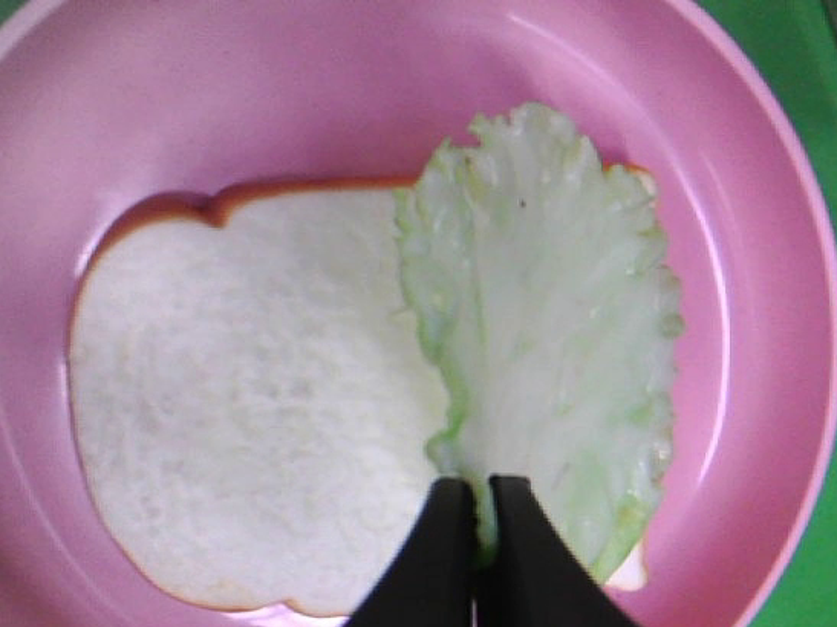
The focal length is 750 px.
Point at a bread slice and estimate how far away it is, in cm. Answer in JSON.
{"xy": [257, 396], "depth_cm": 16.3}
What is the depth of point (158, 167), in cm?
16.3
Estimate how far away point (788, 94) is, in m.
0.207
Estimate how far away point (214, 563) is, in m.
0.170
